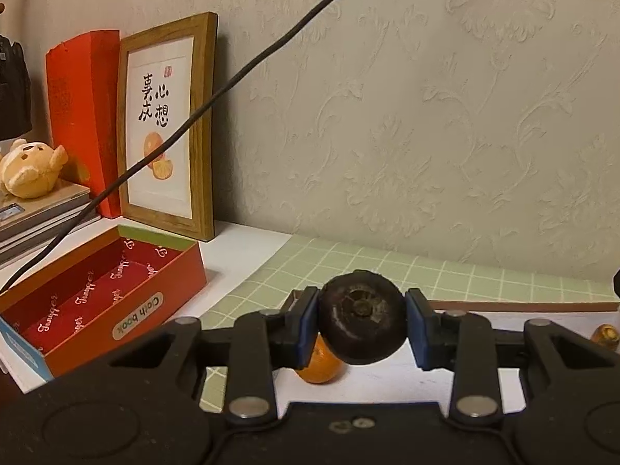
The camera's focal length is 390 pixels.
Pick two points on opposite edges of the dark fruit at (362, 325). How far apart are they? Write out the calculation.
True size ≈ 3.8 cm
Edge pixels: (362, 269), (362, 365)
Size in the image = 365 − 269 = 96 px
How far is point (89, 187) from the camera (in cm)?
64.9
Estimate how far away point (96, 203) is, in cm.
31.9
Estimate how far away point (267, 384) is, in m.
0.07
